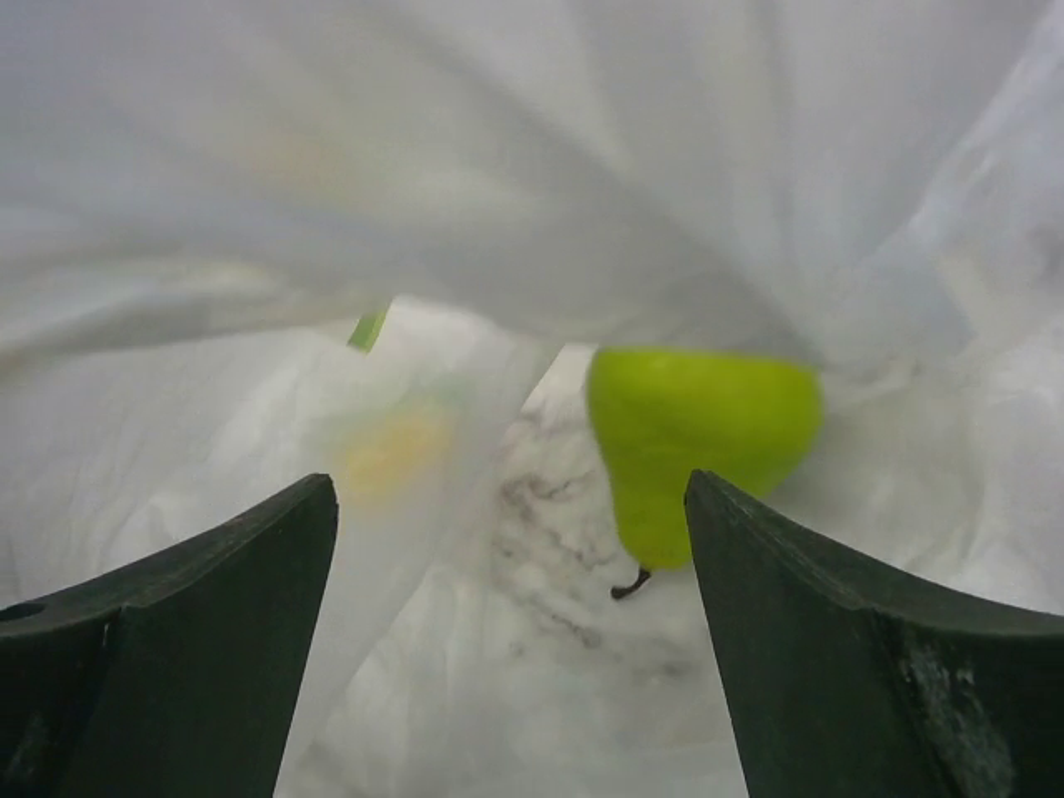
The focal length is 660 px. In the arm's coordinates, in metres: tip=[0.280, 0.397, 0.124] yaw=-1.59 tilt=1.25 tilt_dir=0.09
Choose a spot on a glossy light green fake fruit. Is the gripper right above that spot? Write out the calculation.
Glossy light green fake fruit: pixel (755, 444)
Going straight down, the gripper lands at: (612, 549)
Offset right in the picture: about 0.055 m
Offset up in the picture: about 0.021 m
Picture right, in the arm's axes = (cos(yaw), sin(yaw)) = (cos(-1.59), sin(-1.59)) = (-0.019, -1.000)
Picture up, in the arm's axes = (-sin(yaw), cos(yaw)) = (1.000, -0.019)
Move = offset right * picture right + offset up * picture up = 0.055 * (-0.019, -1.000) + 0.021 * (1.000, -0.019) = (0.020, -0.055) m
Target = tip + move = (0.280, 0.397) + (0.020, -0.055) = (0.300, 0.342) m
Length of the move = sqrt(0.020^2 + (-0.055)^2) = 0.059 m
Lined up (within 0.02 m)? 0.059 >= 0.02, so no
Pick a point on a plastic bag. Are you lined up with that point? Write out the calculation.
Plastic bag: pixel (822, 182)
Going straight down, the gripper lands at: (612, 549)
Offset right in the picture: about 0.093 m
Offset up in the picture: about 0.137 m
Picture right, in the arm's axes = (cos(yaw), sin(yaw)) = (cos(-1.59), sin(-1.59)) = (-0.019, -1.000)
Picture up, in the arm's axes = (-sin(yaw), cos(yaw)) = (1.000, -0.019)
Move = offset right * picture right + offset up * picture up = 0.093 * (-0.019, -1.000) + 0.137 * (1.000, -0.019) = (0.135, -0.096) m
Target = tip + move = (0.280, 0.397) + (0.135, -0.096) = (0.415, 0.301) m
Length of the move = sqrt(0.135^2 + (-0.096)^2) = 0.166 m
Lined up (within 0.02 m)? 0.166 >= 0.02, so no
